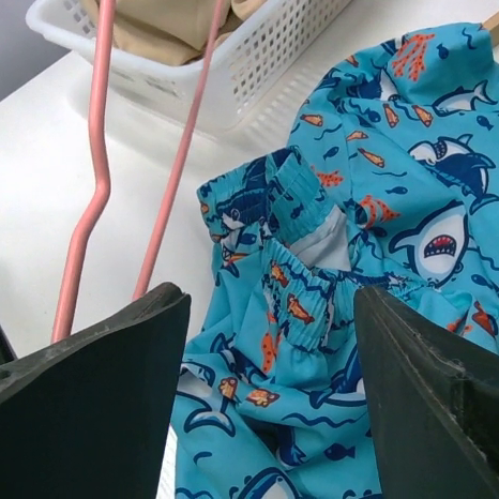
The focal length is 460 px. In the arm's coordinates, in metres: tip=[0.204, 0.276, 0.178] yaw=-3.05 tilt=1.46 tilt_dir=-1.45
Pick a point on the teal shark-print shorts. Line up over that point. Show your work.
Teal shark-print shorts: at (426, 190)
Spot straight below the gripper: (322, 388)
Error right in the image ≈ 0.077 m
Error up in the image ≈ 0.147 m
Image right, in the arm's axes = (cos(yaw), sin(yaw)) = (cos(-3.05), sin(-3.05)) = (-0.996, -0.091)
Image up, in the arm's axes = (-sin(yaw), cos(yaw)) = (0.091, -0.996)
Move = error right × image right + error up × image up = 0.077 × (-0.996, -0.091) + 0.147 × (0.091, -0.996) = (-0.063, -0.153) m
New position = tip + move = (0.204, 0.276) + (-0.063, -0.153) = (0.141, 0.123) m
Distance to move = √((-0.063)² + (-0.153)²) = 0.165 m
Lined up before the move (within 0.02 m)? 0.165 ≥ 0.02, so no
